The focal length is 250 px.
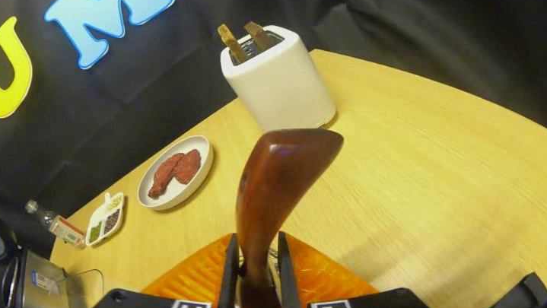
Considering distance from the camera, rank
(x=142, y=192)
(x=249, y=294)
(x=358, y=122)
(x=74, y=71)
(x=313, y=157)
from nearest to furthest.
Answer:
1. (x=313, y=157)
2. (x=249, y=294)
3. (x=358, y=122)
4. (x=142, y=192)
5. (x=74, y=71)

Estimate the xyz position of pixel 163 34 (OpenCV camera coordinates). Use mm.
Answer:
(-329, -402, 601)

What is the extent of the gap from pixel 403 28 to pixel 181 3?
684mm

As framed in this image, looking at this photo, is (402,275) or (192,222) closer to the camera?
(402,275)

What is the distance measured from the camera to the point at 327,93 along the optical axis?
1.077 feet

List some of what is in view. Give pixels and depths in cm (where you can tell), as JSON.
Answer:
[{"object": "little bottle", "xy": [55, 226]}, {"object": "small divided dish", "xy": [105, 218], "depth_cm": 48.6}, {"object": "white chopstick holder", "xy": [278, 80], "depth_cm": 28.8}, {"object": "dark wooden spoon", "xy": [281, 167], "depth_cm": 7.7}, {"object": "rice cooker", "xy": [29, 290]}, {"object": "clear container", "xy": [89, 289]}]

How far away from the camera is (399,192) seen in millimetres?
231

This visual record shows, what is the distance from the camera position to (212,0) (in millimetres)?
607

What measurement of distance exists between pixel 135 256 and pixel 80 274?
247mm

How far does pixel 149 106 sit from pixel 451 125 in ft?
2.504

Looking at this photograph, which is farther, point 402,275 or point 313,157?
point 402,275

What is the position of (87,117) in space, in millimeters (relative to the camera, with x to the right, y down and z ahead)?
(-586, -117, 602)

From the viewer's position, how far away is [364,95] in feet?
1.196

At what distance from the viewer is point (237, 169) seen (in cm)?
39.7

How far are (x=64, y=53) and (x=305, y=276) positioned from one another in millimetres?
856

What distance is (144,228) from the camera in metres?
0.404

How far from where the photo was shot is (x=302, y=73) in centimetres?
28.8

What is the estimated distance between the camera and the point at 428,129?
259 millimetres
